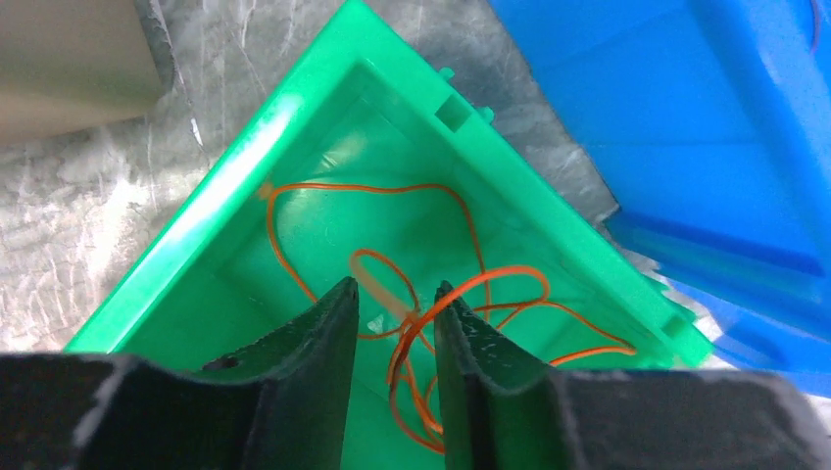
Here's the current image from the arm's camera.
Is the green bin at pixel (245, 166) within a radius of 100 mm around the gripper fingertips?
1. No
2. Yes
2.
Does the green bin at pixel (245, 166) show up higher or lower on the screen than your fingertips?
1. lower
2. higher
2.
